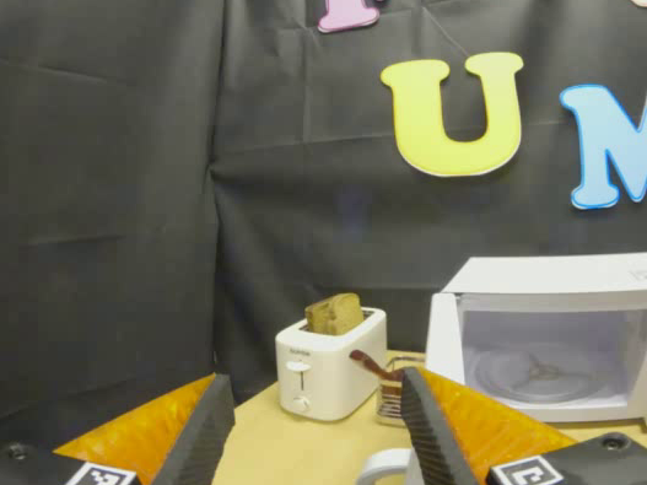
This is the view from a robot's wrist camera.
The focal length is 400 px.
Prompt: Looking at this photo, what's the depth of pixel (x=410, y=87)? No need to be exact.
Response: The photo places pixel (x=410, y=87) at a depth of 88 cm.

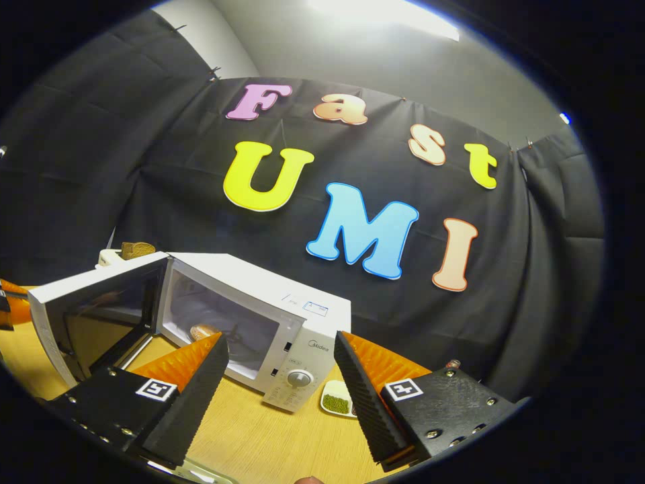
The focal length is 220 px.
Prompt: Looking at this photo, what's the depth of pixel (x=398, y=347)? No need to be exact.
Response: The photo places pixel (x=398, y=347) at a depth of 66 cm.

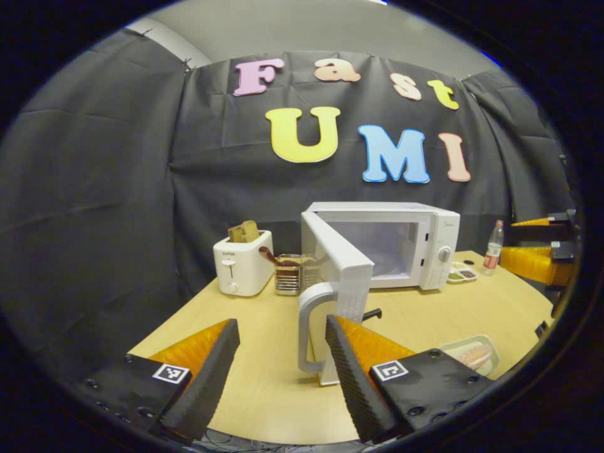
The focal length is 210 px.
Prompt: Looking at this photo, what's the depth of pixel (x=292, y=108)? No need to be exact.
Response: The photo places pixel (x=292, y=108) at a depth of 81 cm.

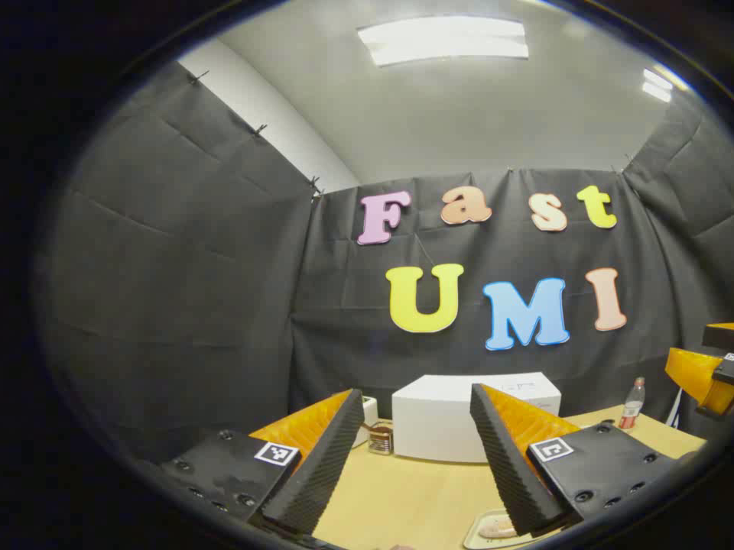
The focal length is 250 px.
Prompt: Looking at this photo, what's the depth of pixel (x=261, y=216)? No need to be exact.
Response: The photo places pixel (x=261, y=216) at a depth of 112 cm.

